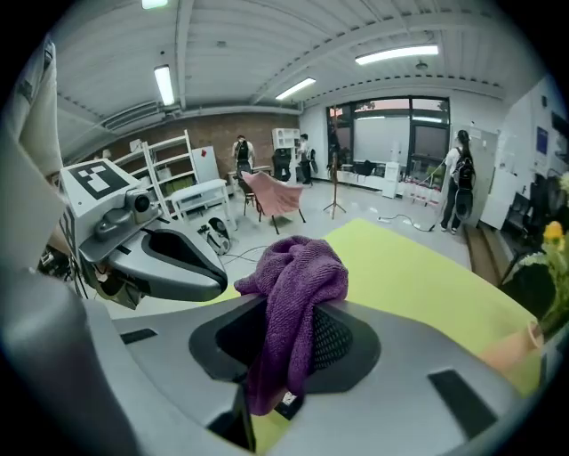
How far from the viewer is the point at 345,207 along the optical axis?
8.175 feet

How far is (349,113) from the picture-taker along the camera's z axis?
3.012 m

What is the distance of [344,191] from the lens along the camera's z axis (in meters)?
3.376

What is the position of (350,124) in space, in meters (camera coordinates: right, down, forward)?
(1.978, -3.056, 3.179)

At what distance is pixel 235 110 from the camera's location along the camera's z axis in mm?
2998

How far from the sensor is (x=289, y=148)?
4334 millimetres

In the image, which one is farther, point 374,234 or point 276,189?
point 276,189

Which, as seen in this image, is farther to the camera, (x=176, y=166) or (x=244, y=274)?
(x=176, y=166)

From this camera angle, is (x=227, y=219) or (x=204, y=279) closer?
(x=204, y=279)

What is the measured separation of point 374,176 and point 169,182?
5324 millimetres

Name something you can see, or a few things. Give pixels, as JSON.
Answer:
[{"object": "cloth", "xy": [299, 272]}]

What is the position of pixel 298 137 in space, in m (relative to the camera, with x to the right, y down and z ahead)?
(0.517, -3.246, 4.339)

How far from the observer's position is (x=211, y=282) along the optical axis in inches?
4.17

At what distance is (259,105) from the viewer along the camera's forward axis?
10.437ft

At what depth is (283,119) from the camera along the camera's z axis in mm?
3955

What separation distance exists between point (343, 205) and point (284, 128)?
3.400m

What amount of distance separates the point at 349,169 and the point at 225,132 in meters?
3.888

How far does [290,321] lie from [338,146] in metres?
2.180
